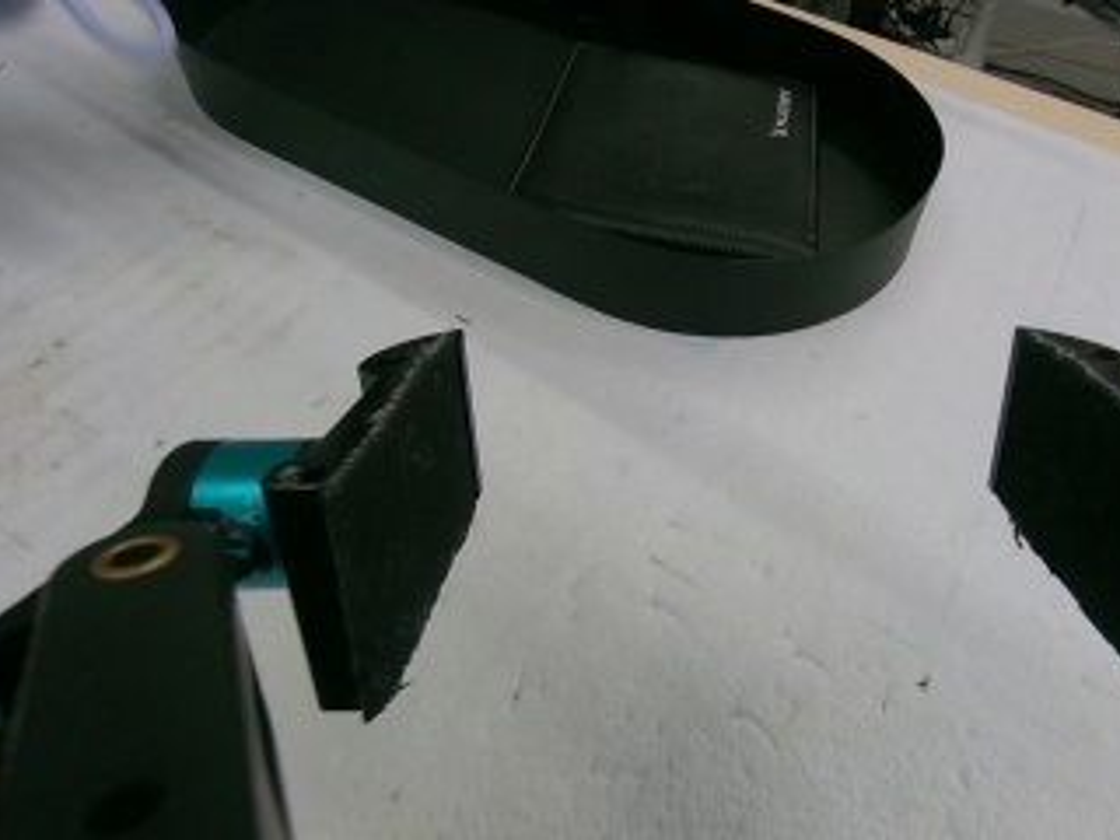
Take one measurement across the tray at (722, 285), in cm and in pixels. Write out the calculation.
True size ≈ 21.2 cm
Opposite edges: (306, 168), (939, 168)
Size in the image = 939 - 306 = 633 px
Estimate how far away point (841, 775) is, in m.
0.15
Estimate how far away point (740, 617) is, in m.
0.17
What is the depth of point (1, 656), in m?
0.06
